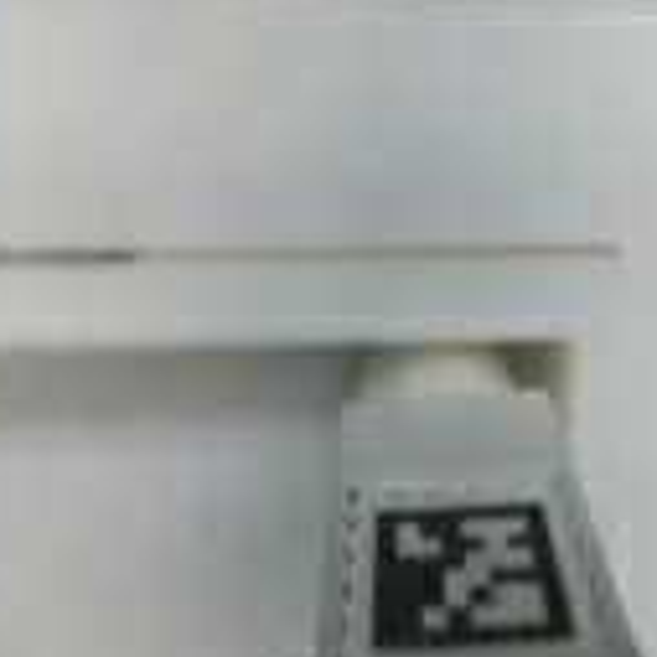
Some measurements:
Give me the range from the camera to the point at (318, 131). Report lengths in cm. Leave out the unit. 11.5
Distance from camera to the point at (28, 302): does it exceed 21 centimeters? no
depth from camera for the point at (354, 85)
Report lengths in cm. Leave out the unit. 11.4
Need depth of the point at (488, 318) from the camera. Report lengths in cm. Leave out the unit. 11.8
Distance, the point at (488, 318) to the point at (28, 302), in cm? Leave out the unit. 6.5
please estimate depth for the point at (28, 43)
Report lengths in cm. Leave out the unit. 11.5
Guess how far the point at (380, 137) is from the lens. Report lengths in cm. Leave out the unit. 11.5
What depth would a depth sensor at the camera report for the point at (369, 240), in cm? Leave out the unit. 11.7
